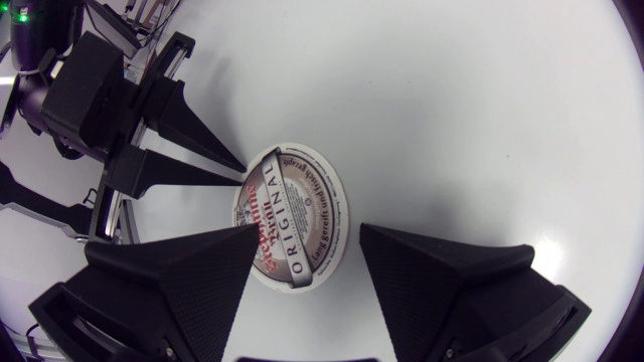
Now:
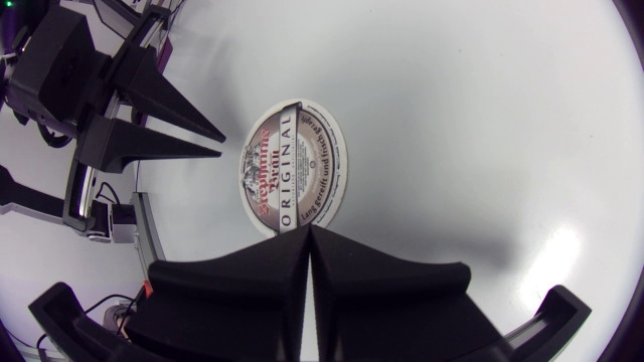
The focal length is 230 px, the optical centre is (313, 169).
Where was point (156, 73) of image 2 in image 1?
moved
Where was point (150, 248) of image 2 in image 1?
hidden
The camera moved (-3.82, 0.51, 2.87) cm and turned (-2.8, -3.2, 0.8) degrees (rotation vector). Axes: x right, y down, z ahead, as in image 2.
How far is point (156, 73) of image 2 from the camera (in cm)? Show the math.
Match in image 1: it moved, so can't triangulate
Estimated depth ≈ 10.5 cm
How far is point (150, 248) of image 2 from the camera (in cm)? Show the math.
Match in image 1: hidden, so can't triangulate
Estimated depth ≈ 32.0 cm
